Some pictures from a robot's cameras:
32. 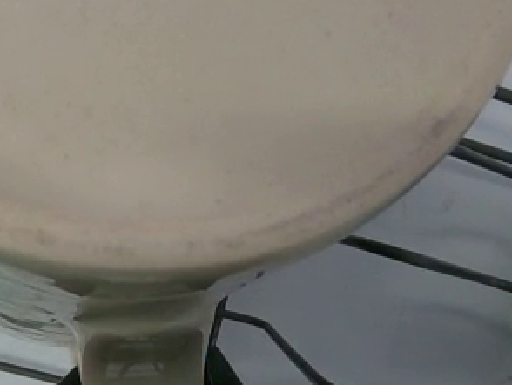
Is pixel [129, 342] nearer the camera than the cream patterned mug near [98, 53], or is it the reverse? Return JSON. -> {"result": "cream patterned mug near [98, 53]"}
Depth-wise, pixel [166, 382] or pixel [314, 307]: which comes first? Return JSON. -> {"result": "pixel [166, 382]"}
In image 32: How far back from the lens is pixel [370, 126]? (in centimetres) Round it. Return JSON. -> {"result_cm": 6}
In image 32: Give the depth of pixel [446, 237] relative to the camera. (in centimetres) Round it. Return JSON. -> {"result_cm": 24}
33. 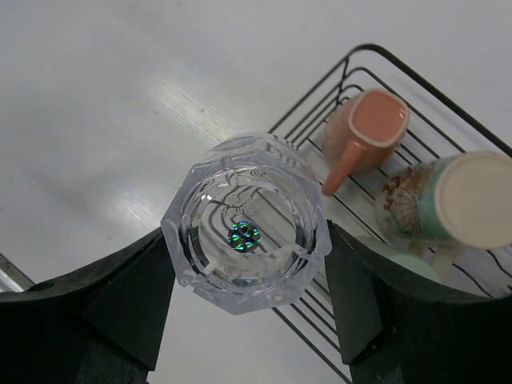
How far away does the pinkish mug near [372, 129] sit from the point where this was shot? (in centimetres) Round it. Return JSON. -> {"result_cm": 28}
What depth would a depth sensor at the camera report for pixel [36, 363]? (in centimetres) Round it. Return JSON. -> {"result_cm": 6}
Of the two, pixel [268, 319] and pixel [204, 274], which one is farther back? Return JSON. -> {"result": "pixel [268, 319]"}
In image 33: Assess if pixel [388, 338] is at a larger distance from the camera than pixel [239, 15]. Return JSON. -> {"result": false}
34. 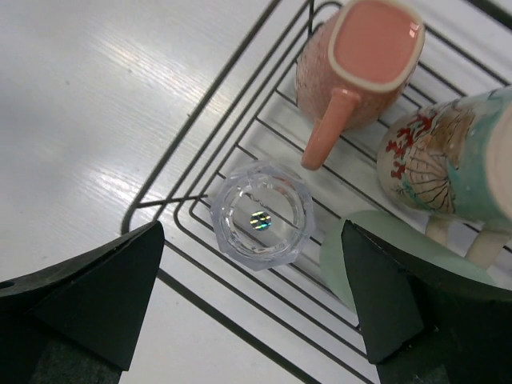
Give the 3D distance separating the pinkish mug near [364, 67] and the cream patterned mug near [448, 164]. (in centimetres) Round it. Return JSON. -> {"result_cm": 7}
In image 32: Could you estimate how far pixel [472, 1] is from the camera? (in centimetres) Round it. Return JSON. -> {"result_cm": 7}
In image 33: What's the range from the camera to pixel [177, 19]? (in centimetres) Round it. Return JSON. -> {"result_cm": 44}
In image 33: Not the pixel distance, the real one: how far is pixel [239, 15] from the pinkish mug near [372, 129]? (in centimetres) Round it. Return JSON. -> {"result_cm": 27}
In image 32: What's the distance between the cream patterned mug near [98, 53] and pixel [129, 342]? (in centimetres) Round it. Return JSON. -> {"result_cm": 5}
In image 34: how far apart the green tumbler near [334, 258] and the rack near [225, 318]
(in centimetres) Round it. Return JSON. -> {"result_cm": 14}
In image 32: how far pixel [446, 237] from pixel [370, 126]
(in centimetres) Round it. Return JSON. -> {"result_cm": 19}
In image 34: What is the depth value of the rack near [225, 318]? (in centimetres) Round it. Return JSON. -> {"result_cm": 32}
